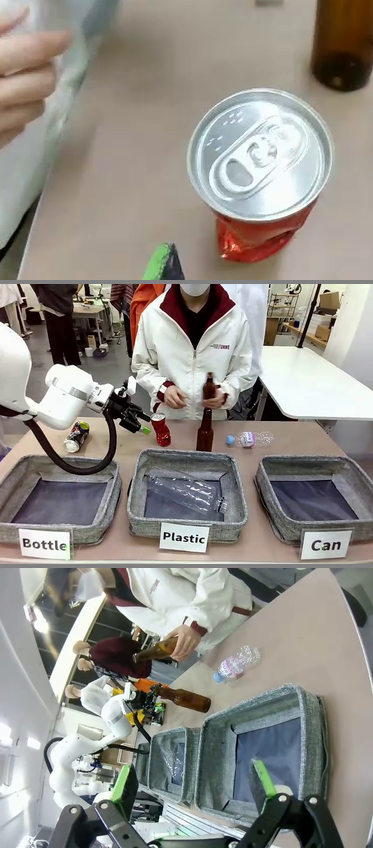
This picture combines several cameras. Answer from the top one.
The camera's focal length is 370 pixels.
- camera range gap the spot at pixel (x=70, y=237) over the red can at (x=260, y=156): 13.1 cm
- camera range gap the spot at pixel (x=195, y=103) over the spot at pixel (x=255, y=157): 18.1 cm
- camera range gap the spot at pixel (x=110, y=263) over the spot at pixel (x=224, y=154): 11.0 cm
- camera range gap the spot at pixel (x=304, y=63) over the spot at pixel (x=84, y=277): 7.5 cm
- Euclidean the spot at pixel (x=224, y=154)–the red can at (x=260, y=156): 1.3 cm
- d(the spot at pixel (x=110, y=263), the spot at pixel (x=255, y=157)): 15.7 cm
